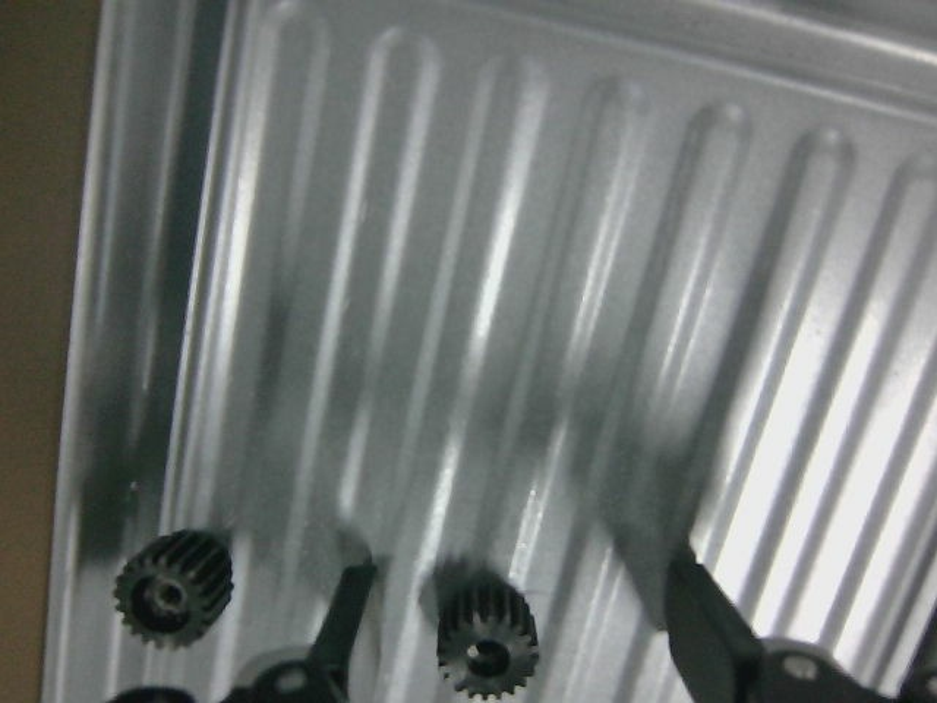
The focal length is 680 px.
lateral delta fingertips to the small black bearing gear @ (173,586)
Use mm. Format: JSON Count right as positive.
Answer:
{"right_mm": -73}
